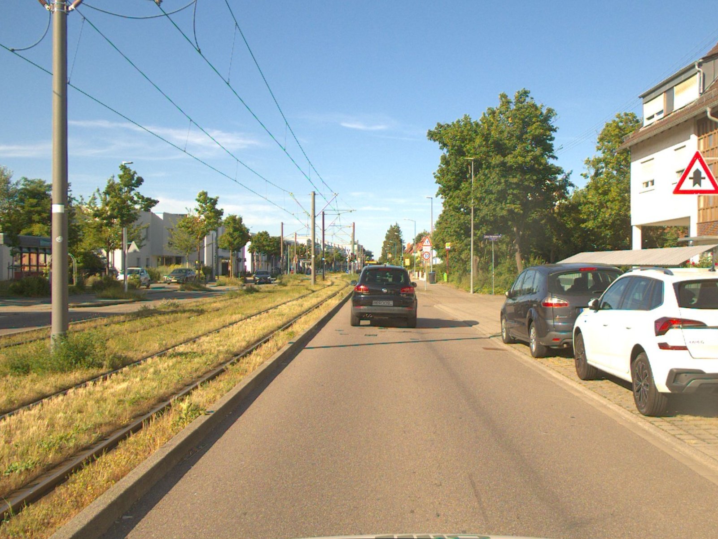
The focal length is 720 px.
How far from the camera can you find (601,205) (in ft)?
150

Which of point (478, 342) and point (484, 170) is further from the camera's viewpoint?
point (484, 170)

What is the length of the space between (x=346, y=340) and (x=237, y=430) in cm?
911

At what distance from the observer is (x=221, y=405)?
782 centimetres

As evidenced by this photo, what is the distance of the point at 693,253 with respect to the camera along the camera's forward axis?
15.3 meters

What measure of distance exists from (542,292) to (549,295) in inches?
9.8

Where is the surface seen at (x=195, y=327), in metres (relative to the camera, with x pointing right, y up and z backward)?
(-4.23, -1.44, -18.98)

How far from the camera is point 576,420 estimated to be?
24.8ft

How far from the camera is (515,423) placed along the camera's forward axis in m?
7.39

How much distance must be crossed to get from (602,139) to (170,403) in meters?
44.8

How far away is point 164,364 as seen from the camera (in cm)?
1158

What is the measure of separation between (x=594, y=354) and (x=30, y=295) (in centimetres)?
3408

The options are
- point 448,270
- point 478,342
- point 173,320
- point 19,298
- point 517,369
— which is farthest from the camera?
point 448,270

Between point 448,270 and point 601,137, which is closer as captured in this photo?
point 601,137

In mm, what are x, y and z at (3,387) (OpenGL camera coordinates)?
(-4509, -1422, -9438)

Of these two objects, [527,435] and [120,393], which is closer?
[527,435]

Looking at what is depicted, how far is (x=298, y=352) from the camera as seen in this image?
13.6 meters

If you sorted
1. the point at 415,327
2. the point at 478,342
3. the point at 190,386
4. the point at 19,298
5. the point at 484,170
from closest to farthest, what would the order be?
1. the point at 190,386
2. the point at 478,342
3. the point at 415,327
4. the point at 19,298
5. the point at 484,170

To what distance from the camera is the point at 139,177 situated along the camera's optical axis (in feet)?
132

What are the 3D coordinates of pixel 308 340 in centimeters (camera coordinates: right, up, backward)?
(-109, -147, -1588)

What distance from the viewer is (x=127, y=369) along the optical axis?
10894 millimetres

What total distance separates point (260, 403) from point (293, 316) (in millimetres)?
14478

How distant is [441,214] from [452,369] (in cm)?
4633
